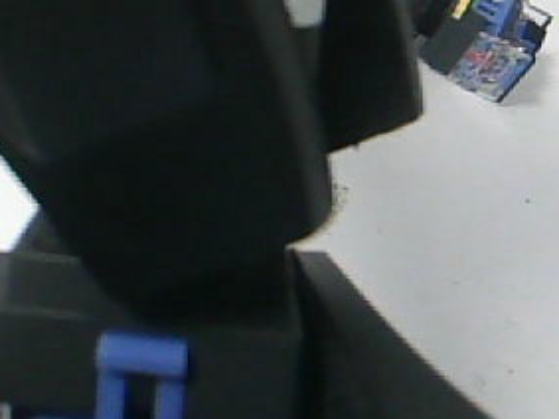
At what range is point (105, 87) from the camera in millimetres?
76

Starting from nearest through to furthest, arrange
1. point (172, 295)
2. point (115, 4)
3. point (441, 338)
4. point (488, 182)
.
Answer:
point (115, 4) → point (172, 295) → point (441, 338) → point (488, 182)

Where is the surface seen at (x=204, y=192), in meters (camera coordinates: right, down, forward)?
(-0.006, -0.001, 0.083)

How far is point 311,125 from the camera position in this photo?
8.4 centimetres

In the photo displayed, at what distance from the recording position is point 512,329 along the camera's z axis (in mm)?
393

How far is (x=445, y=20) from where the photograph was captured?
1.361 ft

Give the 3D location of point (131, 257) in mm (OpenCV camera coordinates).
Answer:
(-13, 4, 87)

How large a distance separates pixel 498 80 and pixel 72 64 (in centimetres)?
37.0

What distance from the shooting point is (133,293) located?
0.09 m

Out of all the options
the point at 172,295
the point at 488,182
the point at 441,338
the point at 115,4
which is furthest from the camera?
the point at 488,182

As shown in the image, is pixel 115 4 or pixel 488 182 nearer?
pixel 115 4

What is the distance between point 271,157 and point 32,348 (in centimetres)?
3.0

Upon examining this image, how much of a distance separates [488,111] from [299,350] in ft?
1.15

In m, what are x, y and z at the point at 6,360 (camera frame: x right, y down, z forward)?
(-0.026, 0.014, 0.091)

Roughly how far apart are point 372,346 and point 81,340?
0.090ft

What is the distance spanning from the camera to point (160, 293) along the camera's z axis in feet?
0.30

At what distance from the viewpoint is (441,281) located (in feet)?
1.29

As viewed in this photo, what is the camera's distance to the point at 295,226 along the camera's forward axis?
87mm

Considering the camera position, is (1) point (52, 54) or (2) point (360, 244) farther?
(2) point (360, 244)

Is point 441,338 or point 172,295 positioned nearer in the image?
point 172,295

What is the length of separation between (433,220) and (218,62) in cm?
33.3

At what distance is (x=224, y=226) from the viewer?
86 mm
